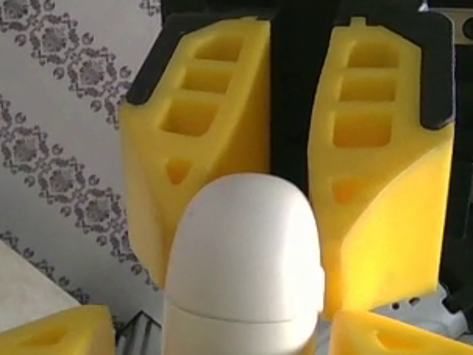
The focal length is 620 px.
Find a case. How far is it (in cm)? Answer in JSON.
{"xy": [241, 329], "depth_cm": 7.9}
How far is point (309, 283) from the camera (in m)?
0.087
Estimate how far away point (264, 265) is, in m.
0.082
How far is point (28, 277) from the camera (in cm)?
69.8
